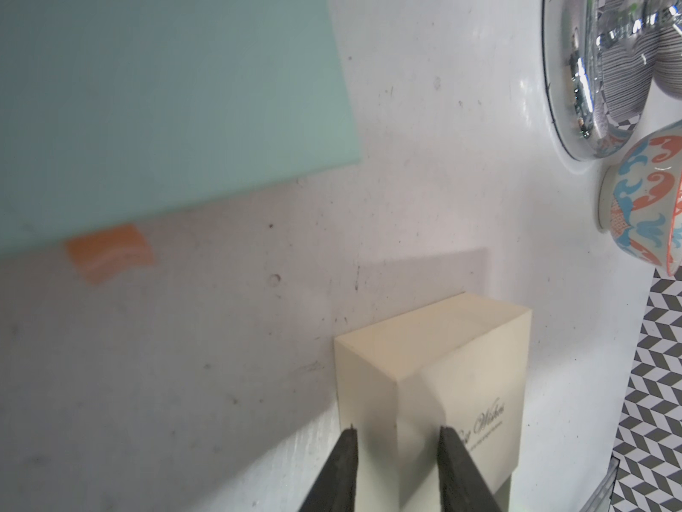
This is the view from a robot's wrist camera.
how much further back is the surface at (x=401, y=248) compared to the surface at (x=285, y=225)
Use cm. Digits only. 2.7
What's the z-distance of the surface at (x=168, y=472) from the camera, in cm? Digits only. 8.0
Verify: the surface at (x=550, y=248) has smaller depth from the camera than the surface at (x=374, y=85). No
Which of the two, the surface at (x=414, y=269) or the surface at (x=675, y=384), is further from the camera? surface at (x=675, y=384)
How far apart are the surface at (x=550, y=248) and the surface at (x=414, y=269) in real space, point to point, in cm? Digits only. 14.7
